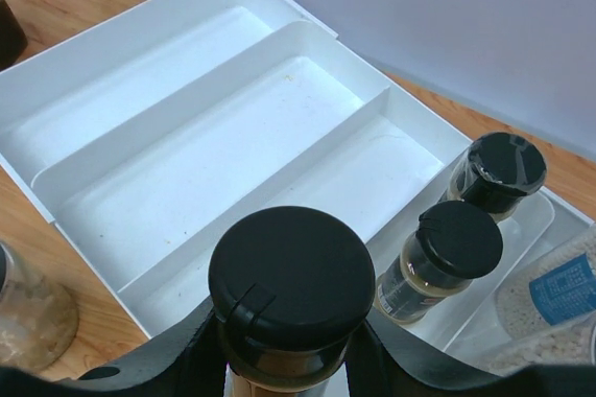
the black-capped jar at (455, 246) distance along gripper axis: 4 centimeters
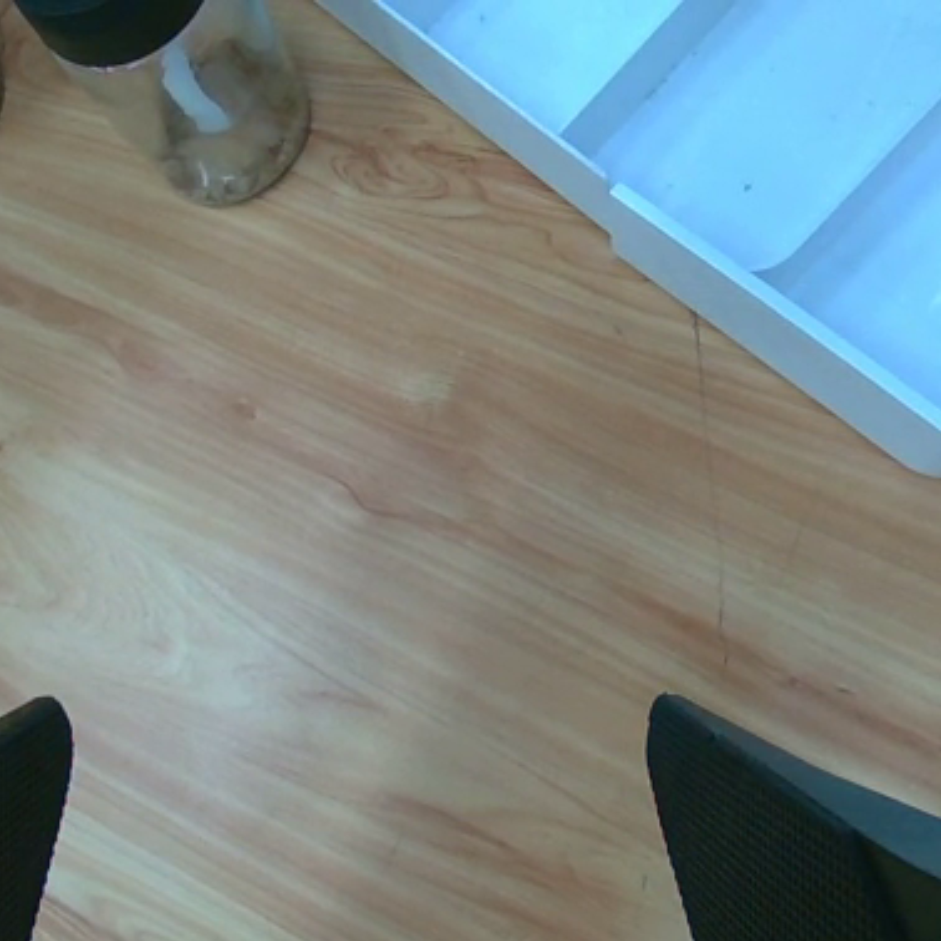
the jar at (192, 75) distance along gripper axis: 23 centimeters
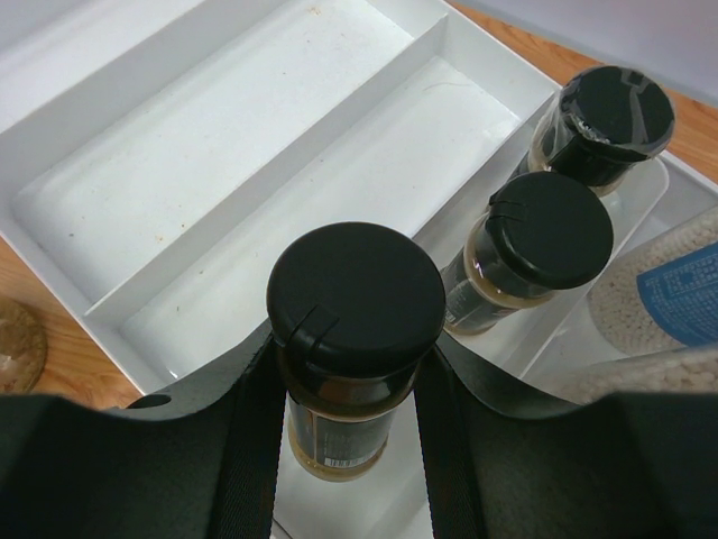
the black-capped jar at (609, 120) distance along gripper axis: 6 centimeters
